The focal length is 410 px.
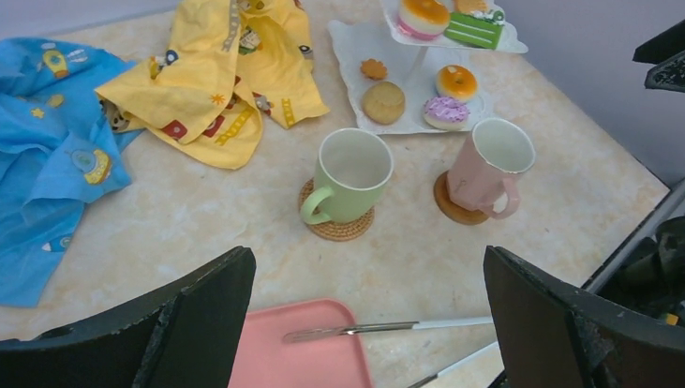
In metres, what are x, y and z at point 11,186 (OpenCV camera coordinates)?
(-0.349, -0.007, 0.447)

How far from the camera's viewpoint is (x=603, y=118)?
76.9 centimetres

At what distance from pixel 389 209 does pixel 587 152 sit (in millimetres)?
396

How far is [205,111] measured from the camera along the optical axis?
519mm

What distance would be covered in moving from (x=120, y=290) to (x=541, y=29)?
84.6 cm

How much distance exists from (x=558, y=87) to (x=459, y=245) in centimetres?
50.1

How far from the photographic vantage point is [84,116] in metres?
0.523

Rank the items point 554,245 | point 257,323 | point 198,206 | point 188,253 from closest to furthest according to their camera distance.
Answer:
point 257,323 → point 188,253 → point 198,206 → point 554,245

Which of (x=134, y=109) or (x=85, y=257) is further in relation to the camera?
(x=134, y=109)

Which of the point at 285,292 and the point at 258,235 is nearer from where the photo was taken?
the point at 285,292

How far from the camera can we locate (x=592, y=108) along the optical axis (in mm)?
779

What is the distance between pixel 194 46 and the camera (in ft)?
1.755

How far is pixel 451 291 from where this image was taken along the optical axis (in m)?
0.490

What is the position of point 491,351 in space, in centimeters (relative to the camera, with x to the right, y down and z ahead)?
(17.5, 18.5, 45.9)

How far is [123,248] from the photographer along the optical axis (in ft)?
1.472

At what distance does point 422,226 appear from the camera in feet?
1.749

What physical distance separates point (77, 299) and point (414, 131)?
1.499 feet

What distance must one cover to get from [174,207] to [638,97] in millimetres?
792

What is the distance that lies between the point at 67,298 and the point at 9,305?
0.045 metres

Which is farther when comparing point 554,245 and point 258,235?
point 554,245

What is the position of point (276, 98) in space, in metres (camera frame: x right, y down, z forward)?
(-0.093, -0.136, 0.591)

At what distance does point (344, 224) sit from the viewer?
507 millimetres

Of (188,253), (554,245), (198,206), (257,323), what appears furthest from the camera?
(554,245)
